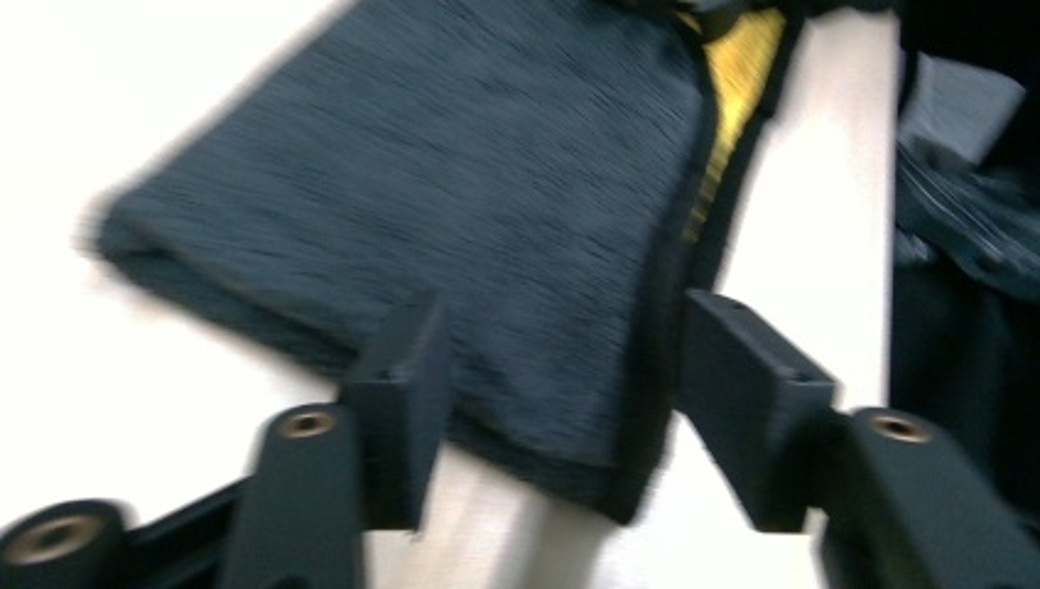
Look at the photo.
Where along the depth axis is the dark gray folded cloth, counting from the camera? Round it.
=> 0.17 meters
